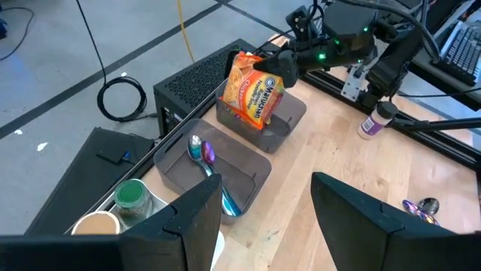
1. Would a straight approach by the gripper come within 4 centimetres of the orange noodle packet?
Yep.
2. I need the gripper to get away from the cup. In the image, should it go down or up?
Up.
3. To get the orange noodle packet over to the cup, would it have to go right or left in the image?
Left.
